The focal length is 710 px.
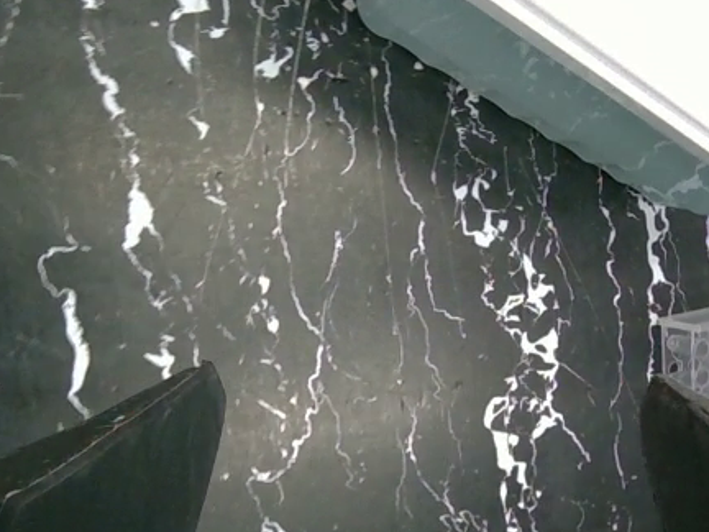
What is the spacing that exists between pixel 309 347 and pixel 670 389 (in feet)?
0.902

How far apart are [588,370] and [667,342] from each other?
0.068 m

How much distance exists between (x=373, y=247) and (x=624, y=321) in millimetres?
186

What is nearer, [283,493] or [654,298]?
[283,493]

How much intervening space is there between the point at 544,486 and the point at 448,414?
89 millimetres

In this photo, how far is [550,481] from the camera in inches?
17.45

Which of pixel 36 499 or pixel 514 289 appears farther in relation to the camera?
pixel 514 289

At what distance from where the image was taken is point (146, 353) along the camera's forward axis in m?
0.358

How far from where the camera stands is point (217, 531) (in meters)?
0.373

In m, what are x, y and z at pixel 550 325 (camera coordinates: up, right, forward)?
(-0.038, 0.124, 0.437)

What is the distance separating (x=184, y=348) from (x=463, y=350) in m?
0.158

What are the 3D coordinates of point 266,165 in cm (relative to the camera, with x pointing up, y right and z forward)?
(5.1, -4.4, 37.3)

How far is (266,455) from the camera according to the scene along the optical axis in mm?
380

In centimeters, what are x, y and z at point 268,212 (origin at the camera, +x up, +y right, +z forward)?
(2.7, -4.3, 37.4)

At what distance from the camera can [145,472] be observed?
113 mm

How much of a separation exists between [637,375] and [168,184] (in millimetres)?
321

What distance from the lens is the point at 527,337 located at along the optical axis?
0.431 m

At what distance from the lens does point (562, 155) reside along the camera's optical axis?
0.431 metres

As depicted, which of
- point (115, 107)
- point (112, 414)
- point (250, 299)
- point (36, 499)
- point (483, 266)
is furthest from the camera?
point (483, 266)

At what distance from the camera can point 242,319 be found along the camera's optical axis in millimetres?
372

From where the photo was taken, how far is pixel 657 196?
16.68 inches

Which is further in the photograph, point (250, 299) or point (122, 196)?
point (250, 299)

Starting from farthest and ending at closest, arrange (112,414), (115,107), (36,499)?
(115,107)
(112,414)
(36,499)
